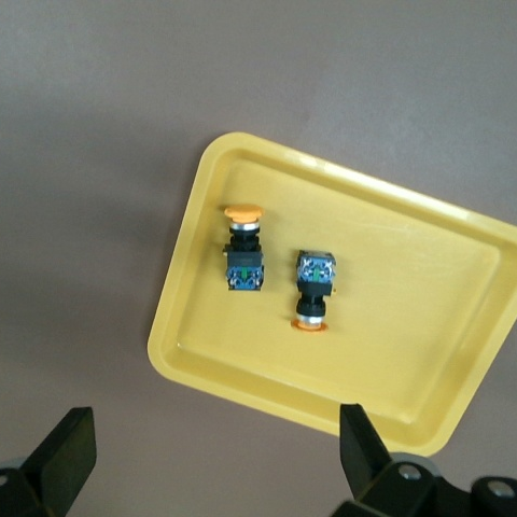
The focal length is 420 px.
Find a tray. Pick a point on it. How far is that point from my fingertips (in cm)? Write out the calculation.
Where the fingertips would meet: at (217, 412), depth ~ 16.4 cm
Tray: at (405, 312), depth ~ 43.1 cm
Ahead = object depth - fingertip depth = 43.1 - 16.4 = 26.7 cm
Right of the fingertips ~ 17.7 cm
Down from the fingertips ~ -0.5 cm
Total distance = sqrt(ahead**2 + right**2 + down**2) = sqrt(26.7**2 + 17.7**2 + (-0.5)**2) = 32.0 cm
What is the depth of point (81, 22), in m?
0.385
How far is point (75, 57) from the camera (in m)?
0.394
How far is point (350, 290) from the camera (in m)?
0.429
